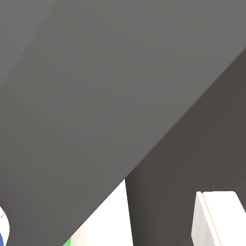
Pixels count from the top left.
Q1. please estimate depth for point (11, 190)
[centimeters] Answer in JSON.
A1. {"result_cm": 24.5}

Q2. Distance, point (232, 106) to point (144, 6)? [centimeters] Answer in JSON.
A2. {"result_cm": 32.1}

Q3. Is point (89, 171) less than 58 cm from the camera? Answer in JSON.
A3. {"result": true}

